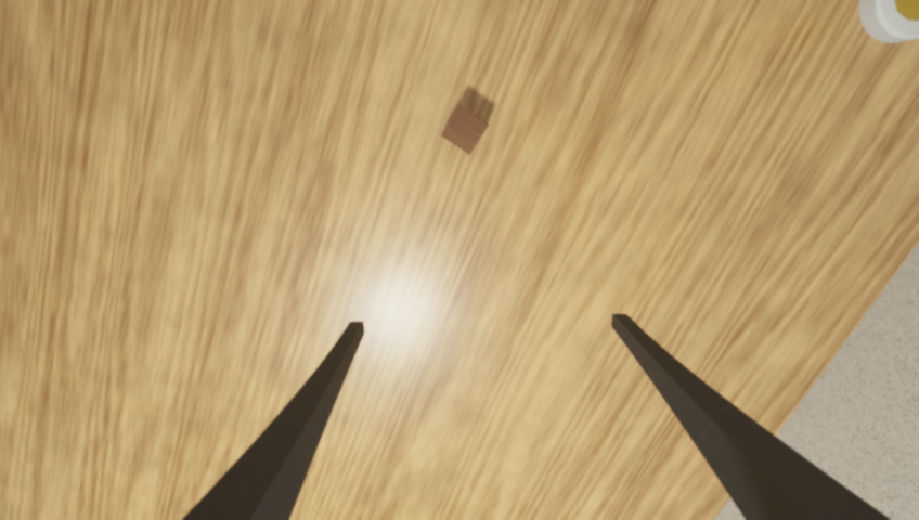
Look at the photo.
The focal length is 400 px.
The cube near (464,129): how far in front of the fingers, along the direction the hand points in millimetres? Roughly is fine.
Approximately 290 mm.
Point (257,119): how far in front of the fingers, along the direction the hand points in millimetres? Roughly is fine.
Approximately 332 mm.
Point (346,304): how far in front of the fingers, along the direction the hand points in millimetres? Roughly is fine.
Approximately 321 mm.
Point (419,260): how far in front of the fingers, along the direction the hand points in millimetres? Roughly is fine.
Approximately 322 mm.
